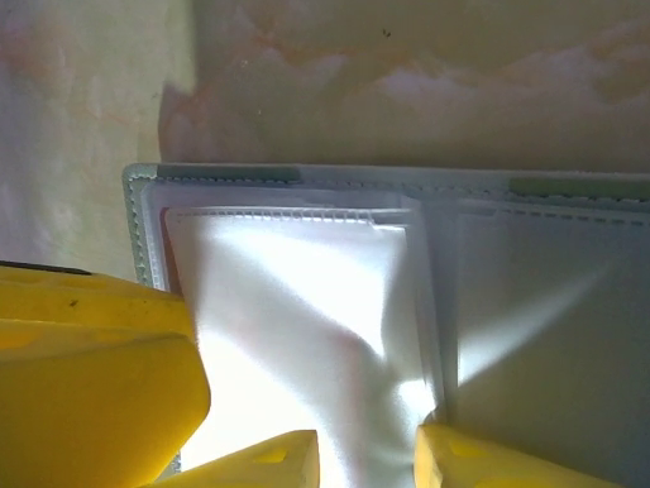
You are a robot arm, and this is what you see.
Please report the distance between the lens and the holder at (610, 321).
2.6 inches
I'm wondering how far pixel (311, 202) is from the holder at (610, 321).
2.1 inches
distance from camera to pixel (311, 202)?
3.6 inches
